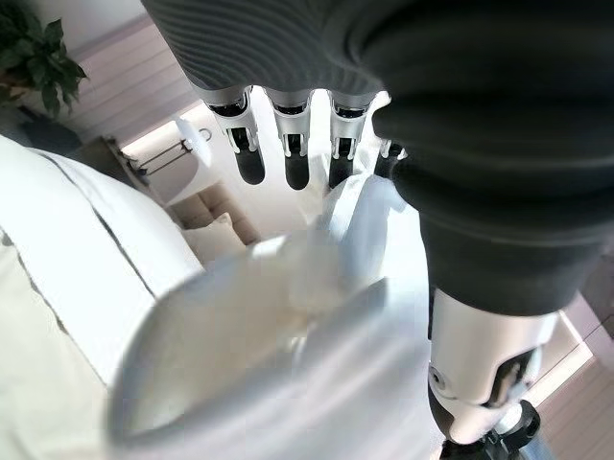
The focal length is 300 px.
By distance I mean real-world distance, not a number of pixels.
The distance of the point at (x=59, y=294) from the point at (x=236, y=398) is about 68 cm.
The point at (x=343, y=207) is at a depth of 14 cm.
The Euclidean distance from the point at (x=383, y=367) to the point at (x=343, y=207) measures 7 cm.
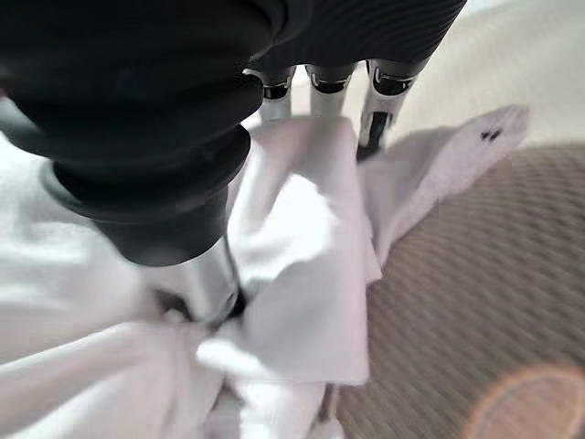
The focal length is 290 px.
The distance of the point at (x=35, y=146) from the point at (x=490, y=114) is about 14 cm.
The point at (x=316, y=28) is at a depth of 9 cm.
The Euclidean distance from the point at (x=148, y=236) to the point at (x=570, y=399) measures 11 cm.
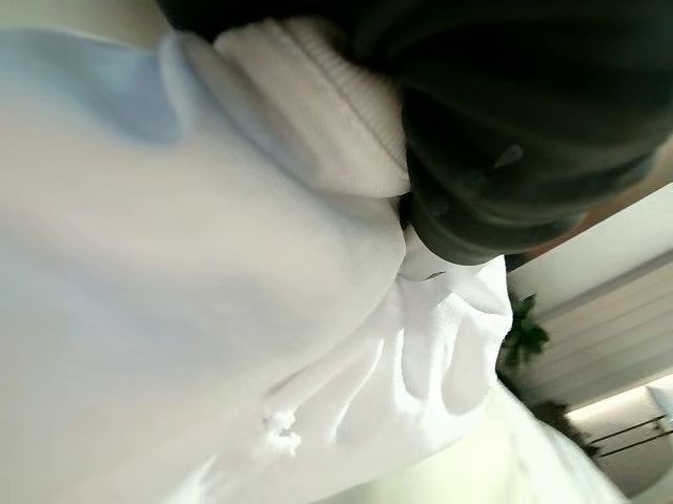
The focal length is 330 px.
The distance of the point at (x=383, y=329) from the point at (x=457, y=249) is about 3 cm.
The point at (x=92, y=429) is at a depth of 5 cm.
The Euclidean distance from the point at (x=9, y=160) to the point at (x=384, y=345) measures 9 cm.
